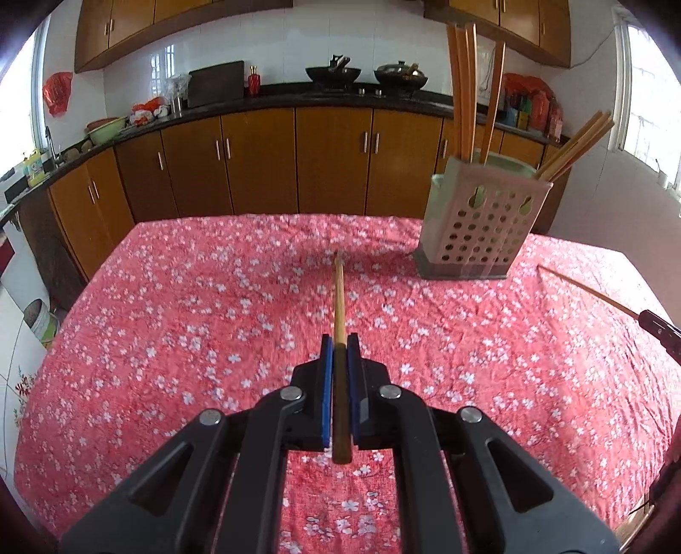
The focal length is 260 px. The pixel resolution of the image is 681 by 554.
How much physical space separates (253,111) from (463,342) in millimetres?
1296

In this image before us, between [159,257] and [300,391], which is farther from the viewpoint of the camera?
[159,257]

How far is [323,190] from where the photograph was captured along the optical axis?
4.462 feet

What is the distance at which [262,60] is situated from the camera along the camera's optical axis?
1.217m

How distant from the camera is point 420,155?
48.96 inches

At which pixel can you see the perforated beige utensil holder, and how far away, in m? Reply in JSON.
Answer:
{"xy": [481, 230], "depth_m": 0.245}

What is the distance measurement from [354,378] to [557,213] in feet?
7.344

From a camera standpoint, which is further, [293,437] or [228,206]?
[228,206]

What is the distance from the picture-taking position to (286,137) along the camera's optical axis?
1.141m

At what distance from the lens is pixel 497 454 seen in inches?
1.98

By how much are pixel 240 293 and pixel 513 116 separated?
83.92 inches

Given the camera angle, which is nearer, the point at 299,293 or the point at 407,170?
the point at 299,293

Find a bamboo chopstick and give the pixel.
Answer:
[339, 298]

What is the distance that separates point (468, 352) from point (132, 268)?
422mm

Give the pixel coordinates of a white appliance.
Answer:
[14, 310]

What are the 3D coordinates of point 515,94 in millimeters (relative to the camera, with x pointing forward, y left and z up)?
(1256, -1316, 1373)

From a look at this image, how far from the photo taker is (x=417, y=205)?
145.0 cm

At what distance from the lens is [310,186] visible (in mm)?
1339

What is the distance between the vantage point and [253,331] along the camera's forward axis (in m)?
0.226

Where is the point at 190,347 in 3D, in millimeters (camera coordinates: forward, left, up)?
(206, 136, -63)

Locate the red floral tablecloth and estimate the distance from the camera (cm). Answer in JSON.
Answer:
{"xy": [192, 324], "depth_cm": 22.5}
